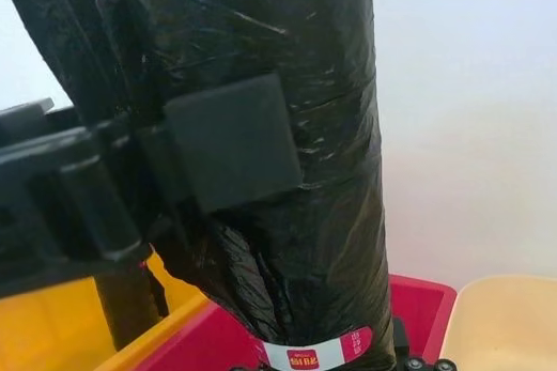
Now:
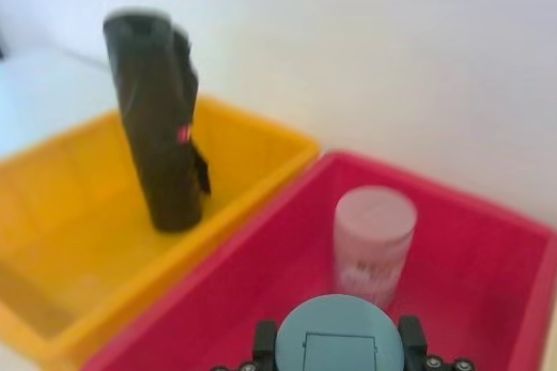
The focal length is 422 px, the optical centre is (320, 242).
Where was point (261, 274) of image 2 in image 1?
[211, 366]
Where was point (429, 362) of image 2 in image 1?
on the gripper
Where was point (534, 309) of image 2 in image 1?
[432, 341]
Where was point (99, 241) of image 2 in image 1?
[65, 369]
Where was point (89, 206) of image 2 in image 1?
[56, 342]
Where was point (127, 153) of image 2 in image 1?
[93, 292]
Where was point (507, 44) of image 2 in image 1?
[386, 163]
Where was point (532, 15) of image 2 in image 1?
[397, 141]
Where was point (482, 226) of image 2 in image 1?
[393, 295]
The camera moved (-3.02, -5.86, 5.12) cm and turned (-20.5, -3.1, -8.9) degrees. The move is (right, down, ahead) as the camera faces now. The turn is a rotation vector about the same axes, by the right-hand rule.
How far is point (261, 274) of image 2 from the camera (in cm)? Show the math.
In image 1: (211, 366)
Lens distortion: small
Corrected for the turn = (211, 366) rotated by (20.5, 3.1, 8.9) degrees = (233, 196)
Shift in y = 196 − 274 = -78 px
Pixels from centre = 196 − 242 = -46 px
Depth = (focal length × move down − pixels from centre × move ahead) / shift = (422 × (-5.86) − (-46) × 5.12) / (-78) = (-2472.92 − (-235.52)) / (-78) = -2237.4 / (-78) = 28.7 cm
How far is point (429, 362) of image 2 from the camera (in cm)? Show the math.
In image 1: it moves with the camera, so can't triangulate
Depth ≈ 14.8 cm
